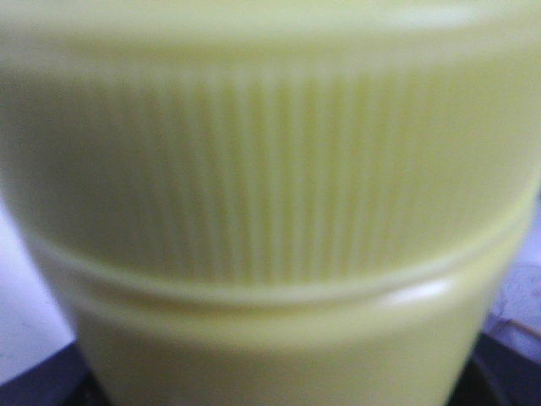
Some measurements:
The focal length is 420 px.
Given the point at (373,112) and the point at (500,205), return the one closer to the camera. Answer in a sentence.
The nearer one is the point at (373,112).
Given the point at (418,315) and the point at (447,253), return the one closer to the camera. Answer in a sentence.
The nearer one is the point at (418,315).
How far away from the viewer does the point at (449,54) sit? Use mm. A rough figure will do. Tell me briefly.
Somewhere near 108 millimeters.
How far is the point at (373,112) from the point at (449,54)? Use mm. A rough figure will do. Answer in a sentence.
That's roughly 27 millimeters.
the depth at the point at (320,319)? Use mm. A rough figure will do. Answer in a sentence.
Its depth is about 105 millimeters.
Depth estimate for the point at (346,36), please. Use mm. A rough figure will do. Tell me briefly.
Somewhere near 103 millimeters.
